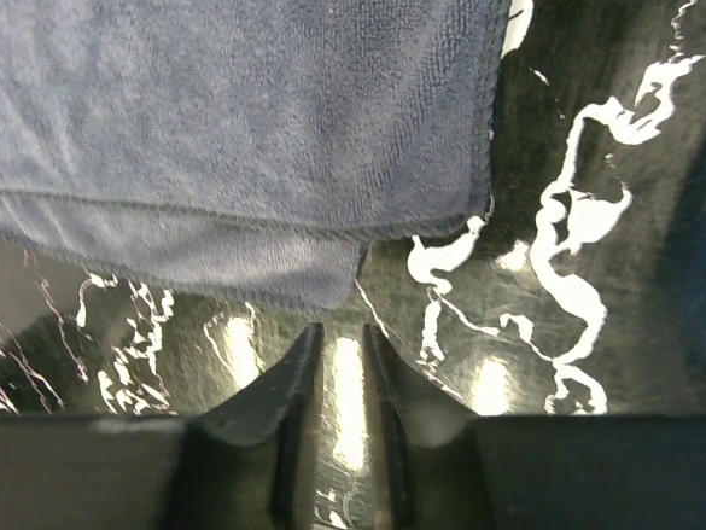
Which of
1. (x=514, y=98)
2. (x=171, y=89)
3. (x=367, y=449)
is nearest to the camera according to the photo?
(x=514, y=98)

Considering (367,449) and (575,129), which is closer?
(575,129)

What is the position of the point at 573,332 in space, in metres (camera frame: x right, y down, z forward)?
(0.075, 0.023, 0.159)

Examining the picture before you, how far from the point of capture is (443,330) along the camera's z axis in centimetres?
17.5

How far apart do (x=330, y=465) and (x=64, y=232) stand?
0.167 m

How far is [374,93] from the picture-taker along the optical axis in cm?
13.9

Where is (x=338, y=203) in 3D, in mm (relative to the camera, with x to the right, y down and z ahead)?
(-5, -21, 159)

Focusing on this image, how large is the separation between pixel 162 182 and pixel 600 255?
15.3 cm

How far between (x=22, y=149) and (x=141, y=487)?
203 millimetres

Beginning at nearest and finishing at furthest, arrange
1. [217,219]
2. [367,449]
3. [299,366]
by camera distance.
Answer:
1. [299,366]
2. [217,219]
3. [367,449]

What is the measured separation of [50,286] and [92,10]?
141 millimetres

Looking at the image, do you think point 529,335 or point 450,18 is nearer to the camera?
point 450,18

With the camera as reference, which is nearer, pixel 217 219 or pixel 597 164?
pixel 597 164

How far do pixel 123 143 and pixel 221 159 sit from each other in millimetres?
40

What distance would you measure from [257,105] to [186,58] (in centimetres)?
2.7

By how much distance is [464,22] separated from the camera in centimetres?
12.3

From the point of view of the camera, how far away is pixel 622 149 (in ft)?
0.419

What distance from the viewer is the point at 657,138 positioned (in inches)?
4.89

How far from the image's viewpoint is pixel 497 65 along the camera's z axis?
12.7 cm

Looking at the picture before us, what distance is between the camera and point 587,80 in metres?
0.123

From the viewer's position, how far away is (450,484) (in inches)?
1.93

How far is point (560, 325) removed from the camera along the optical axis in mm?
159

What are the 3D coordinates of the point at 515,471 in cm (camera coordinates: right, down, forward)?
(1.3, 1.7, 3.8)
